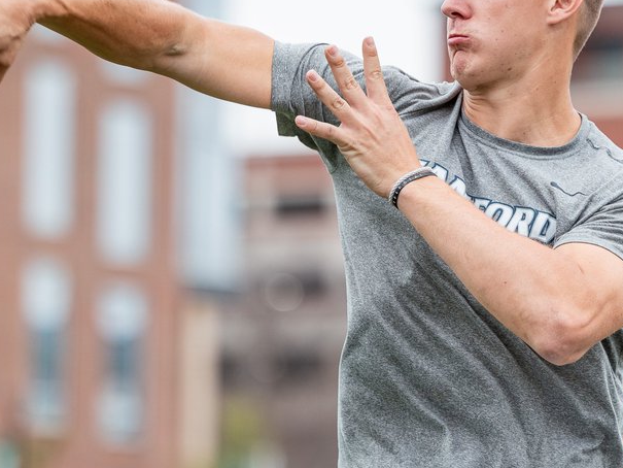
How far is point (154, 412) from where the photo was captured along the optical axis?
6316 cm

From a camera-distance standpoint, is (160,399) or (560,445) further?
(160,399)

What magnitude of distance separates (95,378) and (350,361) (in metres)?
57.7

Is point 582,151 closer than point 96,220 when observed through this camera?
Yes

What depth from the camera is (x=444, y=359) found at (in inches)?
157

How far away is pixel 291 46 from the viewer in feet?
14.0

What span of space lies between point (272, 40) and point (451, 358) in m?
0.78

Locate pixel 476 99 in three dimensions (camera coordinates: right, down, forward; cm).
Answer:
(33, -27, 426)

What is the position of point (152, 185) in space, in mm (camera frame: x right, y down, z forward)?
(-4715, -1458, 62958)

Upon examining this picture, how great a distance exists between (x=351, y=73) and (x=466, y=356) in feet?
1.94

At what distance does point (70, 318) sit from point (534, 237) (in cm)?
5782

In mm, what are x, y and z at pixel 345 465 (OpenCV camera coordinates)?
(67, 455, 4164)

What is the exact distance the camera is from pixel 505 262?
383 cm

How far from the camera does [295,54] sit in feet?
14.0

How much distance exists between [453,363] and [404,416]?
0.47ft

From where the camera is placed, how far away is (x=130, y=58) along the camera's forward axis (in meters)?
4.21

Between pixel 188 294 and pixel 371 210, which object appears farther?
pixel 188 294

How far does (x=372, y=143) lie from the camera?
156 inches

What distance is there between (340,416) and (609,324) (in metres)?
0.56

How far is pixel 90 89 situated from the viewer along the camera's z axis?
199 ft

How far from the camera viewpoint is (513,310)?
151 inches
